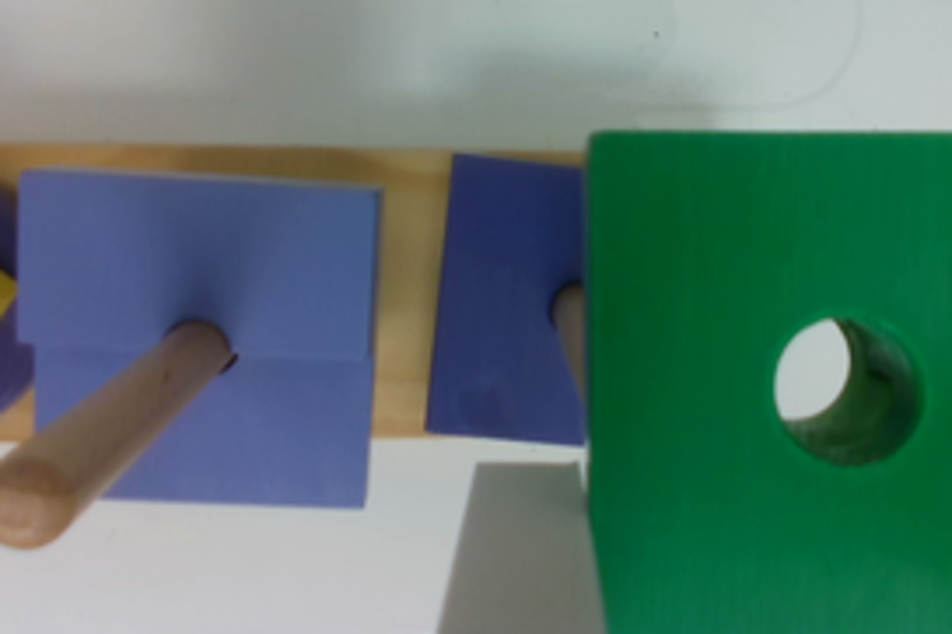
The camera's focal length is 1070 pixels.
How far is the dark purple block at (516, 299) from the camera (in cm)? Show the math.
Real size ≈ 7.6 cm
Edge pixels: (504, 435), (529, 166)
Size in the image = √((529 - 504)² + (435 - 166)²) = 270 px
Depth = focal length · real size / size in the image = 1070 · 7.6 / 270 = 30.1 cm
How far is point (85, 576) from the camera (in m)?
0.332
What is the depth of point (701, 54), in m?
0.330
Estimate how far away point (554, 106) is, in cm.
32.9
